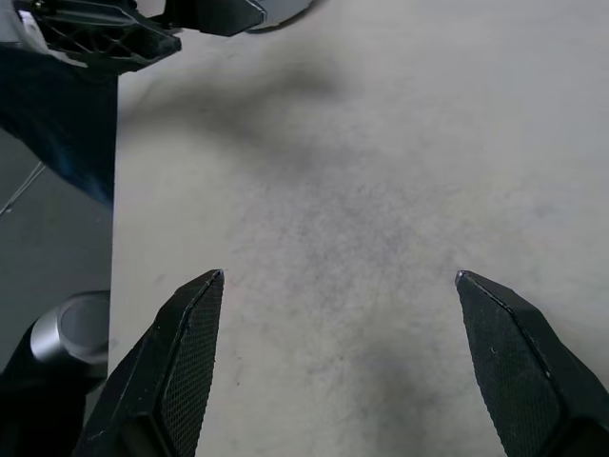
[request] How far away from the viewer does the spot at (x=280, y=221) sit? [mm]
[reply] 204
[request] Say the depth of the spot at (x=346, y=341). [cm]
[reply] 15.3
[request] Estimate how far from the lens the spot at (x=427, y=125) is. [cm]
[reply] 20.6
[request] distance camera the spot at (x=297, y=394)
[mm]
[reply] 147
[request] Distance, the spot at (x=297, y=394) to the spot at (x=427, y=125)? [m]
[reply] 0.154
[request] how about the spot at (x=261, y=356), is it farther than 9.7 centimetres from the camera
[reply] yes
